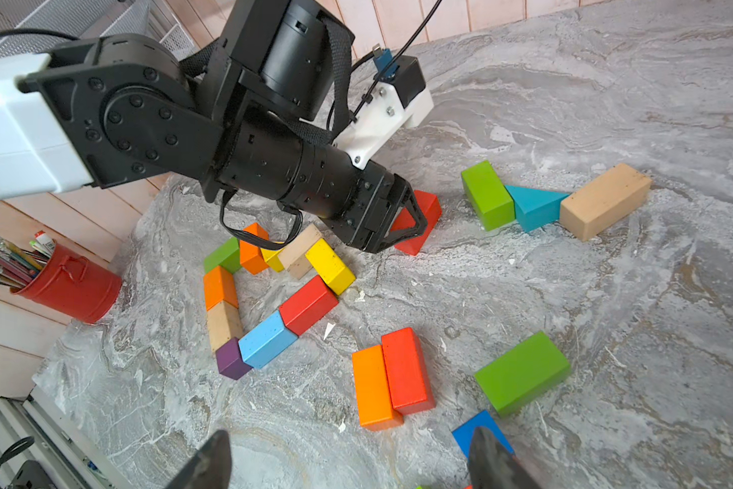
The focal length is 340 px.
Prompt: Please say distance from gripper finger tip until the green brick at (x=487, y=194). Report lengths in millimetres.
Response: 292 millimetres

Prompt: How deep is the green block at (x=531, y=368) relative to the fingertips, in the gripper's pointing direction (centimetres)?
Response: 12.5 centimetres

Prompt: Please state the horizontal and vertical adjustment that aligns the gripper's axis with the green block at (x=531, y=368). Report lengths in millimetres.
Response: 129 millimetres right, 90 millimetres down

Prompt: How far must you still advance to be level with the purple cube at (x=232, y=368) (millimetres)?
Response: 218 millimetres

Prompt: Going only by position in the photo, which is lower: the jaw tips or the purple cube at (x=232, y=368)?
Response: the jaw tips

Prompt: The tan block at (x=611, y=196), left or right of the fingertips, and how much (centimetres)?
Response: 21.3 centimetres right

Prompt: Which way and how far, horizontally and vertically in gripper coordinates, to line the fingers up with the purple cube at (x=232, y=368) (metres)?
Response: 0.135 metres left, 0.181 metres down

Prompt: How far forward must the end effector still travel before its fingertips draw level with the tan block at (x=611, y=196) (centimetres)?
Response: 21.0 centimetres

